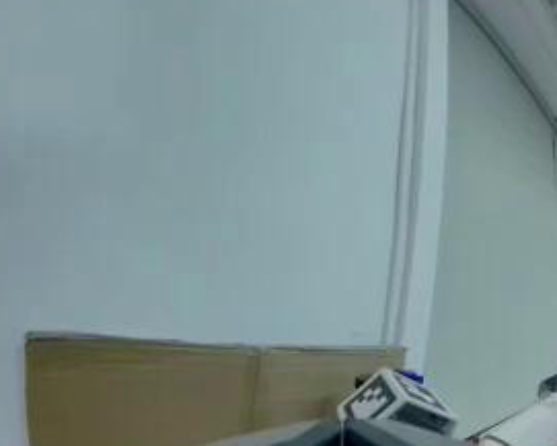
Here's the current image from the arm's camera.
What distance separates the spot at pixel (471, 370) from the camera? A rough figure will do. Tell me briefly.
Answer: 1017 mm.
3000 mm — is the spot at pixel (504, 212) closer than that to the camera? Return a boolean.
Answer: True
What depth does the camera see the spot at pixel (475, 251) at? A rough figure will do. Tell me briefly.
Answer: Somewhere near 1059 mm.
